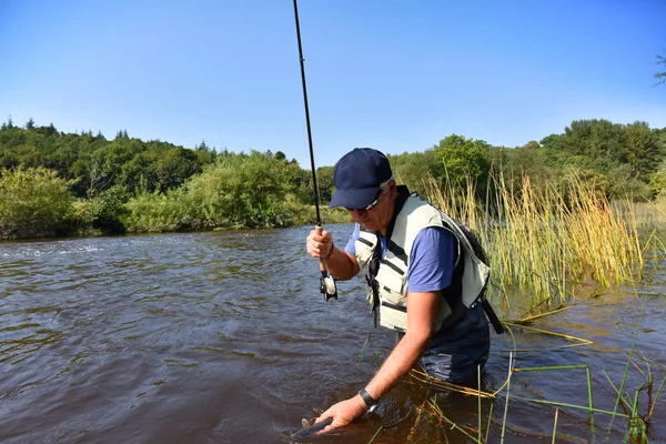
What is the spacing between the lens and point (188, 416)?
3.02 metres

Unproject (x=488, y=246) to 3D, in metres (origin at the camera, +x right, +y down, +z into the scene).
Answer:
(2.70, 0.43, 6.93)

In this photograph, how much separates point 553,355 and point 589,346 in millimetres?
509

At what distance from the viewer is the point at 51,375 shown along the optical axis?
153 inches

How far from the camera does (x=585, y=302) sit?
5805mm

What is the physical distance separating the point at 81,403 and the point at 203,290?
180 inches

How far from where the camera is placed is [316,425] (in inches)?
99.7

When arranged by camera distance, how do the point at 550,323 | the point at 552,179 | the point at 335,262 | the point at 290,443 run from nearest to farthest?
1. the point at 290,443
2. the point at 335,262
3. the point at 550,323
4. the point at 552,179

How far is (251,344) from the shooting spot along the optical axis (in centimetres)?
471

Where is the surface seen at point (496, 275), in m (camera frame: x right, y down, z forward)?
(2.79, 0.92, 6.82)

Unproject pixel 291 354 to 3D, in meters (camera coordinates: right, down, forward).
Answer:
(-0.45, 1.44, 4.33)

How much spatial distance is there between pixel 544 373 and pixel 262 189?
97.1 feet

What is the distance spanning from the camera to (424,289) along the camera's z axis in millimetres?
2270

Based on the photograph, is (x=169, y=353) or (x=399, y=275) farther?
(x=169, y=353)

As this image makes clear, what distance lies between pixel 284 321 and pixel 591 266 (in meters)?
5.88

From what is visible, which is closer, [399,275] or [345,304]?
[399,275]

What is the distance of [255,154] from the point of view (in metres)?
34.2

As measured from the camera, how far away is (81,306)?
21.6 ft

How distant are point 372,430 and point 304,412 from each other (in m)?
0.61

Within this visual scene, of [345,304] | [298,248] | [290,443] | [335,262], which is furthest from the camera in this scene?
[298,248]

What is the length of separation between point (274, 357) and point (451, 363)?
6.64ft

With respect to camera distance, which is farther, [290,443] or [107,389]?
[107,389]

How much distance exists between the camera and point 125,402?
10.8ft
